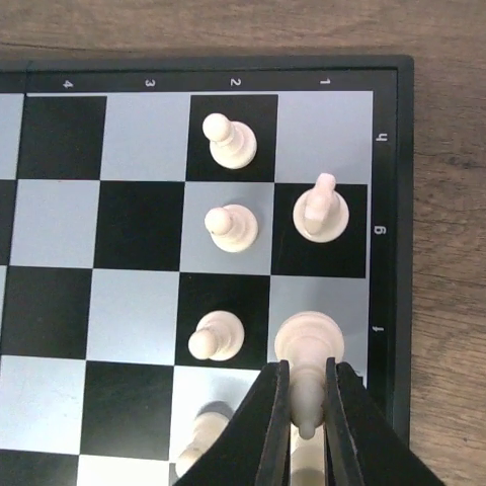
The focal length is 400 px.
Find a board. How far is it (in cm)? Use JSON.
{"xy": [102, 268], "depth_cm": 13.8}
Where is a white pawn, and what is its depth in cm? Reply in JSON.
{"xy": [233, 141], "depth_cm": 12.8}
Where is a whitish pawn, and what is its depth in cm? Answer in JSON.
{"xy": [217, 339], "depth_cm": 11.3}
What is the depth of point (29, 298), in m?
0.139
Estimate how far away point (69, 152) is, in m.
0.143
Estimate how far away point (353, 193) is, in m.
0.133
